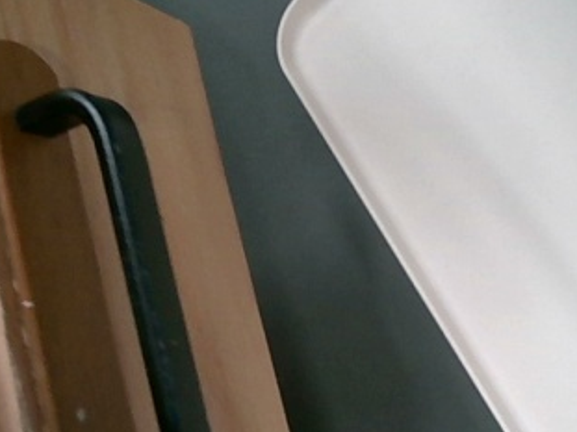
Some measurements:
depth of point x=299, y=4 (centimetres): 44.5
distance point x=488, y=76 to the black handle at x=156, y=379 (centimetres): 28.9
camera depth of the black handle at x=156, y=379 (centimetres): 17.1
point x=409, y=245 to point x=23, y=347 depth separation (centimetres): 23.3
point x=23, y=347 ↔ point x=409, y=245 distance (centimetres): 27.0
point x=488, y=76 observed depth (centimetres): 39.4
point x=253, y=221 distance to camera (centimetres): 46.4
